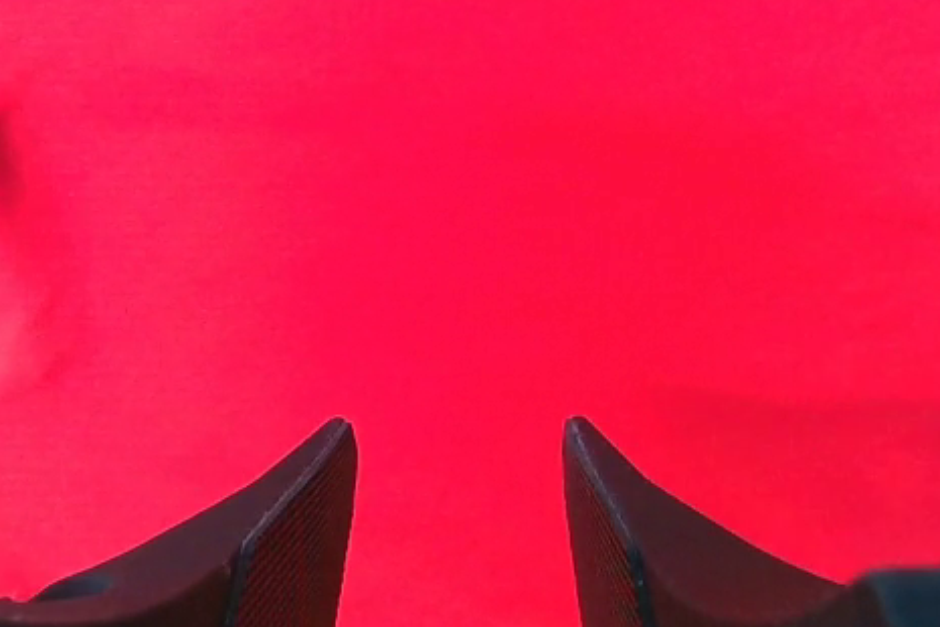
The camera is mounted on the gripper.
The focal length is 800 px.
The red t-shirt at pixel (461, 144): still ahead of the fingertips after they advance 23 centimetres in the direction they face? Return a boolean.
False
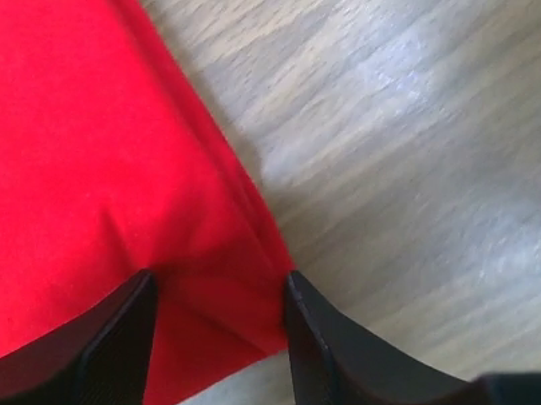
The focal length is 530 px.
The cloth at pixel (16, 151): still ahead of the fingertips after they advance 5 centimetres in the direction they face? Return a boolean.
False
